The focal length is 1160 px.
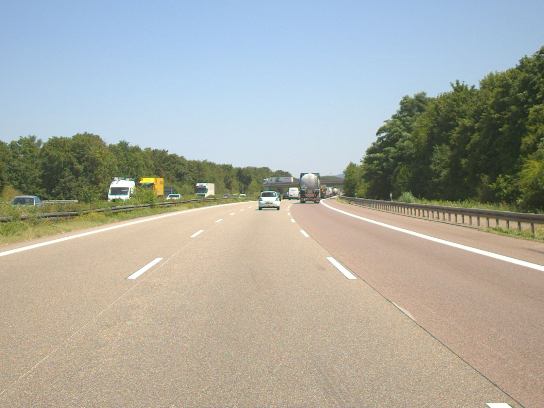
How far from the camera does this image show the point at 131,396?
858cm

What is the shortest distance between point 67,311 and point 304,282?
558 centimetres

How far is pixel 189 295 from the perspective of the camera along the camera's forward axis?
16679mm

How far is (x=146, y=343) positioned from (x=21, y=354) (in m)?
1.33

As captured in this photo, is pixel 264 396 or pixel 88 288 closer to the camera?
pixel 264 396

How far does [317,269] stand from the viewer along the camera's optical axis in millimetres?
22101

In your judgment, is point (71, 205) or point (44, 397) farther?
point (71, 205)

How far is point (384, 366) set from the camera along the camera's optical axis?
10.1 meters

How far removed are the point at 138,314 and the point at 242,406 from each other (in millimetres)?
6245

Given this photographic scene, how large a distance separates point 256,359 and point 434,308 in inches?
200

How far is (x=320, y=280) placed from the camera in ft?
64.0

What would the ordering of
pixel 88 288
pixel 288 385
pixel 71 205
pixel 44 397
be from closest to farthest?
pixel 44 397, pixel 288 385, pixel 88 288, pixel 71 205

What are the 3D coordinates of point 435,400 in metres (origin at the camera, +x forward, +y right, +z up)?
(8.50, 1.19, -1.42)

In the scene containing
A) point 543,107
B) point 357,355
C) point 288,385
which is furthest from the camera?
point 543,107

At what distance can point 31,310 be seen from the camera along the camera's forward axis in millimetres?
14484

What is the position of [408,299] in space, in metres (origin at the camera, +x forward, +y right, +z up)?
(16.16, 1.89, -1.32)

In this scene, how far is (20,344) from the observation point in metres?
11.5

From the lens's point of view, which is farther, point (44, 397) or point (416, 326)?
point (416, 326)

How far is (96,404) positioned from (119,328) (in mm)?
4383

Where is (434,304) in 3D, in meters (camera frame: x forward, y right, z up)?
(15.64, 2.18, -1.33)

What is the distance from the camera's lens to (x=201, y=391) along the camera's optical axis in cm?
869

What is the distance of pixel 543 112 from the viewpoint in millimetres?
72396

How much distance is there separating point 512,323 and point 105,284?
7575 mm
